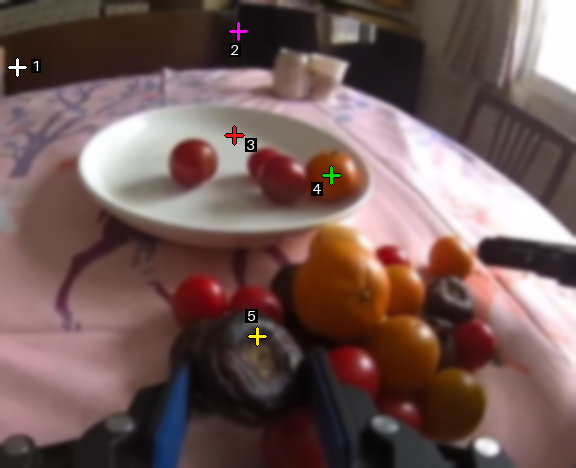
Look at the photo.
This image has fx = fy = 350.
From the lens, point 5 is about 11.6cm away.
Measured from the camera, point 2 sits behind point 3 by 74.5cm.
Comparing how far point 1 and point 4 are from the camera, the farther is point 1.
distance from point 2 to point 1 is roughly 82.2cm
